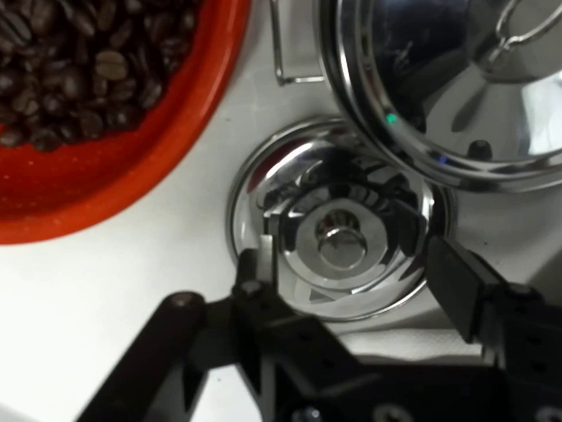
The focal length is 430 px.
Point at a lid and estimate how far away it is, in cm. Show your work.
Position in the image: (350, 211)
Edge pixels: (245, 163), (423, 285)
Apparent size = √((423 - 245)² + (285 - 163)²) = 216 px
True size ≈ 8.7 cm
Depth = focal length × true size / apparent size = 430 × 8.7 / 216 = 17.3 cm
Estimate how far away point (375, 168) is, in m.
0.155
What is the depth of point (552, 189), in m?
0.162
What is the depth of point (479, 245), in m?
0.172
